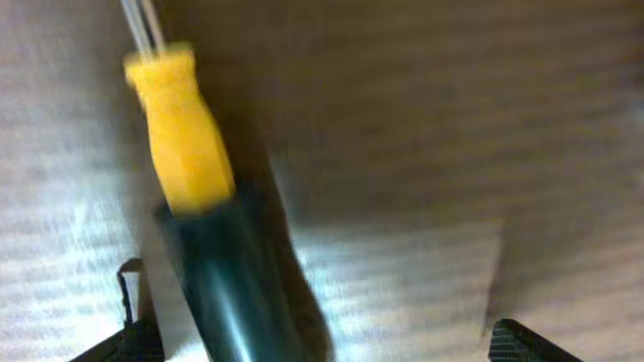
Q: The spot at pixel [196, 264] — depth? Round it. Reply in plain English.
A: 3 inches from the camera.
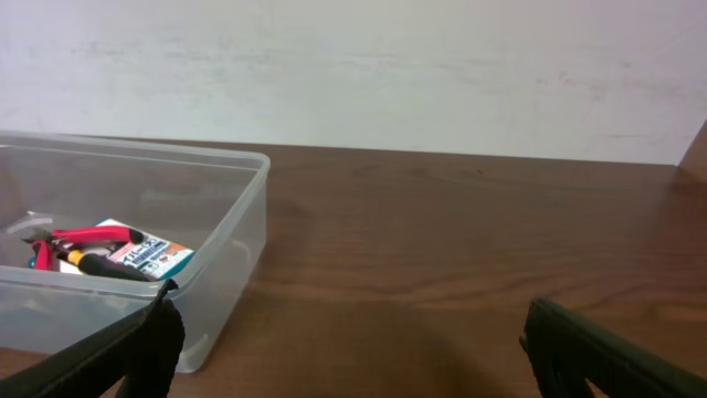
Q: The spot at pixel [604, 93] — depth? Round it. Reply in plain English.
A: 22 inches from the camera.
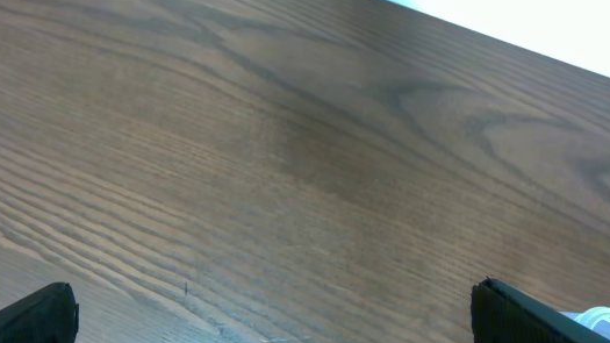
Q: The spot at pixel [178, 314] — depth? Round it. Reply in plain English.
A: 12 inches from the camera.
